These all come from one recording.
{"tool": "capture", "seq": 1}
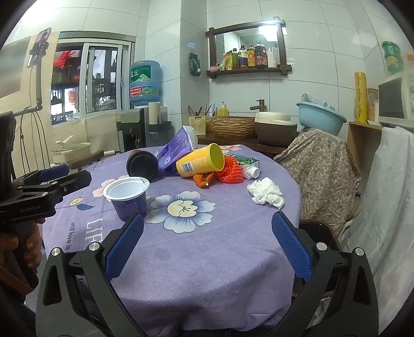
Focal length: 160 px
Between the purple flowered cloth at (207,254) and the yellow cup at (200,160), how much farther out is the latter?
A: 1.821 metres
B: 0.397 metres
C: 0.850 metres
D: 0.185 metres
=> D
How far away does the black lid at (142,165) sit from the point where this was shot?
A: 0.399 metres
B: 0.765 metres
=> A
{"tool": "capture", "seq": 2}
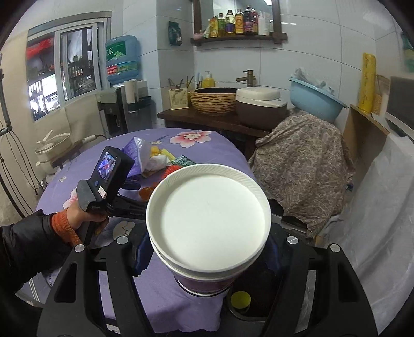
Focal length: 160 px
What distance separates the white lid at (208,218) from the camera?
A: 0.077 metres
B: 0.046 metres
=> A
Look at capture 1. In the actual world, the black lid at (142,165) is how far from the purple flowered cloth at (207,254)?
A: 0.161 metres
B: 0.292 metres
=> B
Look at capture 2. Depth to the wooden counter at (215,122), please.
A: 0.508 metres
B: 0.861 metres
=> B
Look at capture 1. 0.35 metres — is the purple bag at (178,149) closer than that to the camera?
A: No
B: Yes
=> A
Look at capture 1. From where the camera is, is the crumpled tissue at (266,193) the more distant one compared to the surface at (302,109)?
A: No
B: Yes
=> A
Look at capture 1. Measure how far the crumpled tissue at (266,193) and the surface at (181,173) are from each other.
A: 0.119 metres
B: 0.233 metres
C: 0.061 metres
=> B
